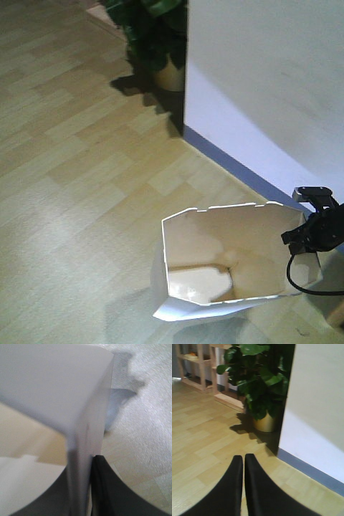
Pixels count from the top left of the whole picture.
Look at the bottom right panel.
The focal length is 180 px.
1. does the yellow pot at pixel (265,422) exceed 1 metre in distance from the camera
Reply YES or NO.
YES.
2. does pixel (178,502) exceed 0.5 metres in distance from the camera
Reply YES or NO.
YES.
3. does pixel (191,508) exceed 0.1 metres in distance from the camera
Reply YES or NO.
NO.
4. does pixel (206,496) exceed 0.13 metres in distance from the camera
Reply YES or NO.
NO.
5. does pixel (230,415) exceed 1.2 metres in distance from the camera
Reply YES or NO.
YES.
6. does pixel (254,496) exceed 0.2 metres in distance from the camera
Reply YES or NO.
NO.
